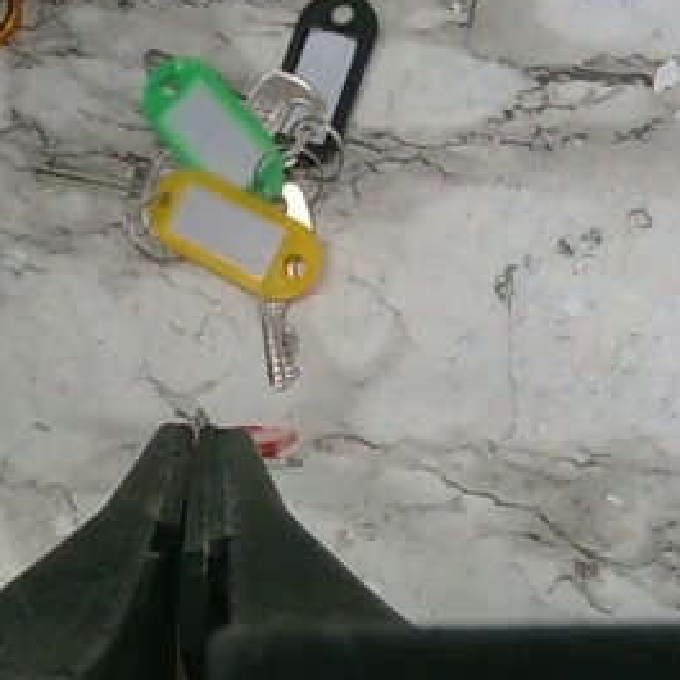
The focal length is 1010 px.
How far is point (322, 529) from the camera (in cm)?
25.6
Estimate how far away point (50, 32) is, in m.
0.285
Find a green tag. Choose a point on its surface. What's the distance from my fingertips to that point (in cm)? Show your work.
Where the fingertips would meet: pixel (199, 444), depth ~ 14.9 cm
Green tag: pixel (209, 129), depth ~ 26.8 cm
Forward = object depth - fingertip depth = 26.8 - 14.9 = 11.9 cm
Right of the fingertips ~ -0.3 cm
Down from the fingertips ~ -6.9 cm
Straight-line distance = sqrt(forward**2 + right**2 + down**2) = sqrt(11.9**2 + (-0.3)**2 + (-6.9)**2) = 13.8 cm
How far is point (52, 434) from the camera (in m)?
0.273
